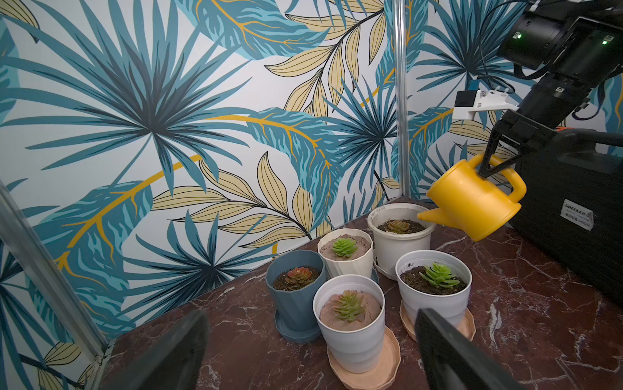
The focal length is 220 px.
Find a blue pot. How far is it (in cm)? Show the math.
Pixel: (293, 302)
Opposite edges: (273, 299), (325, 280)
Apparent size = √((325 − 273)² + (299 − 280)²) = 55 px
True size ≈ 11.5 cm
Depth = focal length × true size / apparent size = 220 × 11.5 / 55 = 46.0 cm
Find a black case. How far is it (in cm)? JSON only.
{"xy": [569, 172], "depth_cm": 47.9}
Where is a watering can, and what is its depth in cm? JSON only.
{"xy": [477, 207], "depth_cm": 38.5}
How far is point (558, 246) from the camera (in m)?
0.526
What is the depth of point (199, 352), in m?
0.090
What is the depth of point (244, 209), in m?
0.714
